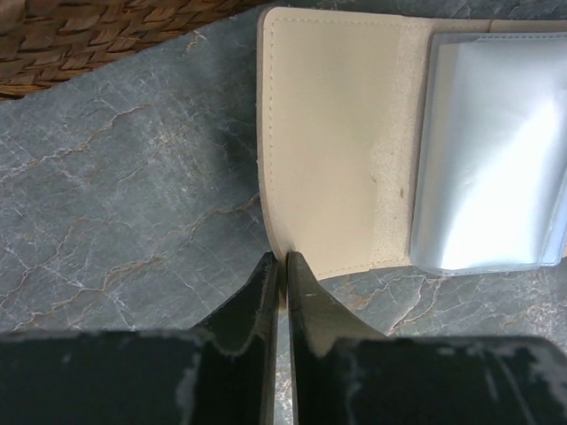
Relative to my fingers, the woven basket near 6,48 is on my left.
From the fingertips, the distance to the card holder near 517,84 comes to 109 mm.
